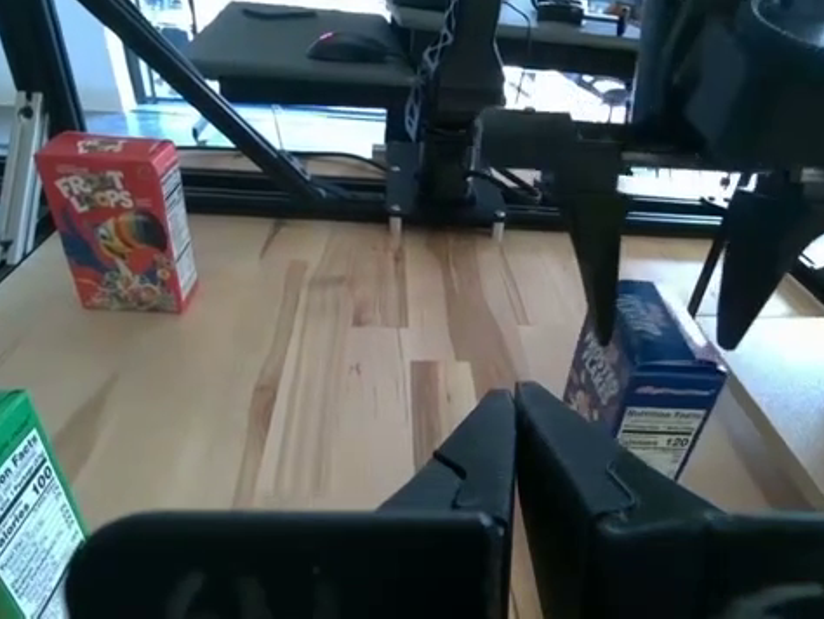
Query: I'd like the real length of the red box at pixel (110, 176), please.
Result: 12.4 cm
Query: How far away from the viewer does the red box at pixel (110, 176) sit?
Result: 36.3 cm
